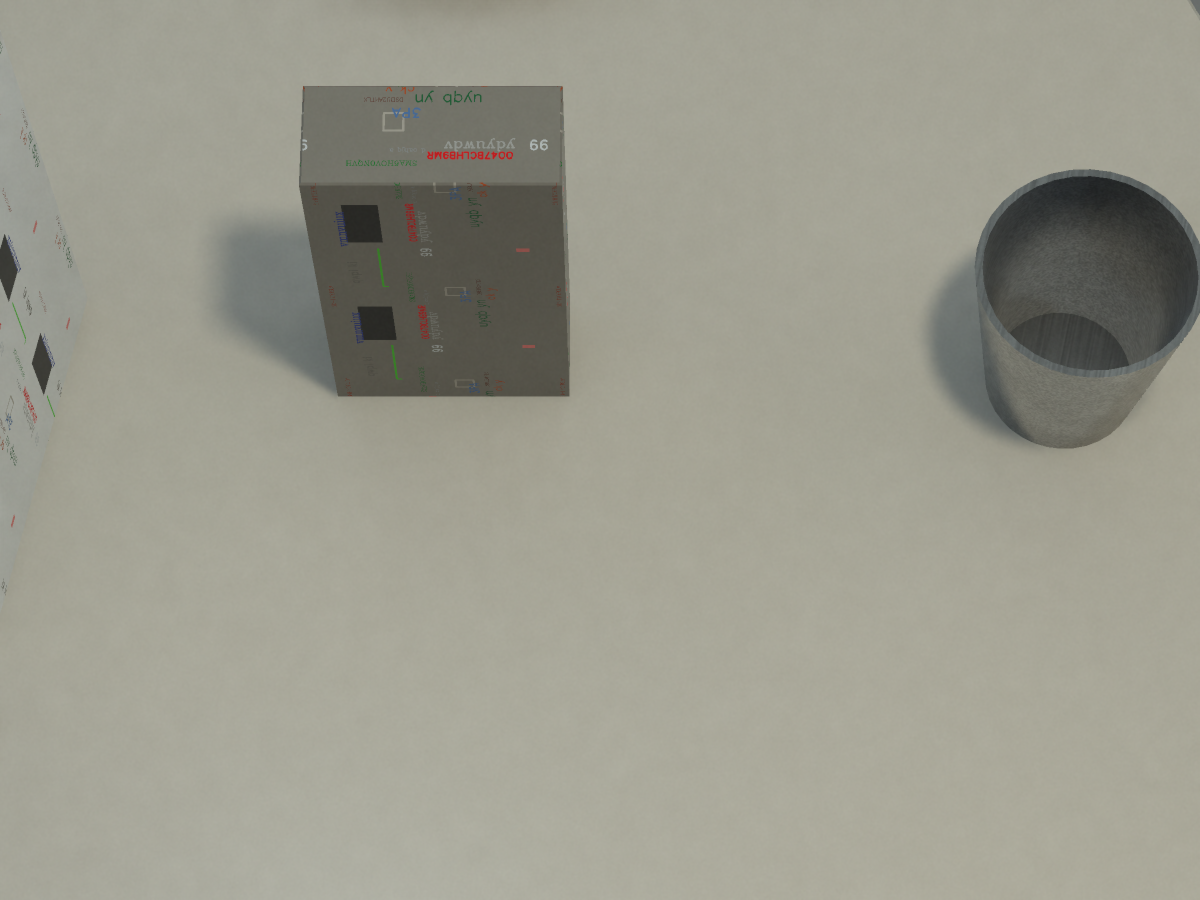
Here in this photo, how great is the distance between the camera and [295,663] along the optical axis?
140.0 centimetres

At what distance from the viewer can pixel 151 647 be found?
1.403m

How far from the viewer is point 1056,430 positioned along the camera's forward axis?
140.9 cm

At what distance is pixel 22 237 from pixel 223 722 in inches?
8.07

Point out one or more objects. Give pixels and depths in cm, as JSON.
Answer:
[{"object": "box", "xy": [439, 237], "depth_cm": 130.9}]

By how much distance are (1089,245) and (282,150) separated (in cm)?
33.8

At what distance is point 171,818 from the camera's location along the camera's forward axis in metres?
1.376

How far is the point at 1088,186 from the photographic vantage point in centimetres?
137.5

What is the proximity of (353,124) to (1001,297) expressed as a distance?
28.8 centimetres

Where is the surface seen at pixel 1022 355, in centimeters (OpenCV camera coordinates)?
(15.9, -3.5, 134.1)

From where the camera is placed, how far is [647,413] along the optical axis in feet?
4.726

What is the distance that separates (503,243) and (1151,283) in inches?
10.50

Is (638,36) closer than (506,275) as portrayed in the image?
No

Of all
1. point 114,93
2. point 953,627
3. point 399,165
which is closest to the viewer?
point 399,165

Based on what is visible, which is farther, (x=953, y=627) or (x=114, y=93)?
(x=114, y=93)

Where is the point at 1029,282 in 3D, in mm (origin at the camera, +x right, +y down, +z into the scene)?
(171, -67, 1426)

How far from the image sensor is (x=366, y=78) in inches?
59.08

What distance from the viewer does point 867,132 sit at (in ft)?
4.886
